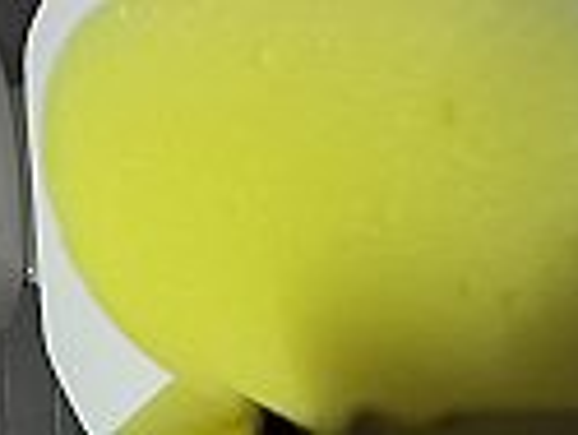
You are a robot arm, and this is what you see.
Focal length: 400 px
> What's the depth of point (x=6, y=404) in this frame?
A) 60.9 centimetres
B) 122.5 centimetres
A)
> What distance is point (x=30, y=330) from the camera at?
A) 120.5 centimetres
B) 235.9 centimetres
C) 61.6 centimetres
C)
> Does point (x=25, y=381) lie beyond 30 centimetres of the camera?
A) No
B) Yes
B)
